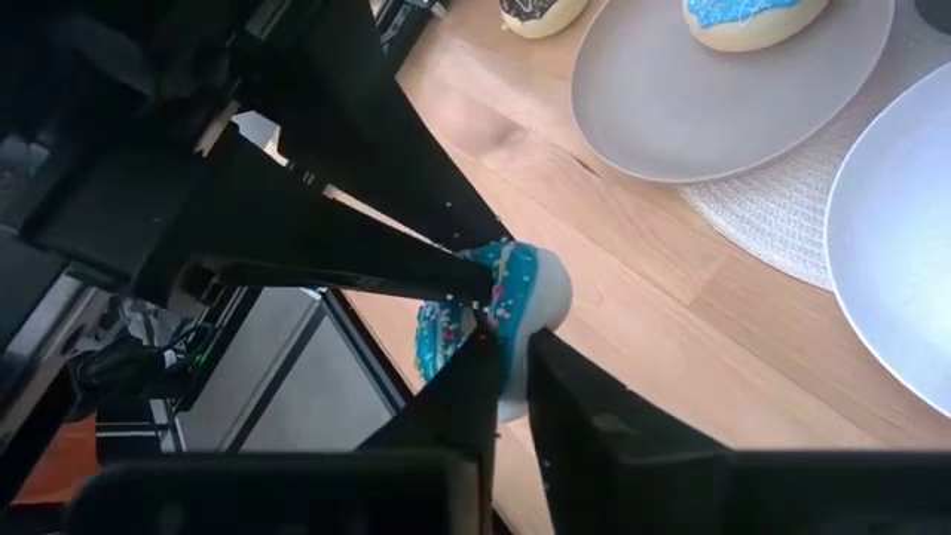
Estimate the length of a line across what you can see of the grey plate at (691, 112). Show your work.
Actual size ≈ 17.4 cm
Opposite edges: (572, 91), (856, 91)
Apparent size = 856 - 572 = 284 px
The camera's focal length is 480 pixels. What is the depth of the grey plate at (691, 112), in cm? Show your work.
Distance from the camera = focal length · actual size / apparent size = 480 · 17.4 / 284 = 29.4 cm
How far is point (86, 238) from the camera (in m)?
0.079
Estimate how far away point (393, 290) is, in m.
0.114
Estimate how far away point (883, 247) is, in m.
0.236
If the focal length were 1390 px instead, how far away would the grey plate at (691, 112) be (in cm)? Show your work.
Distance from the camera = focal length · actual size / apparent size = 1390 · 17.4 / 284 = 85.2 cm
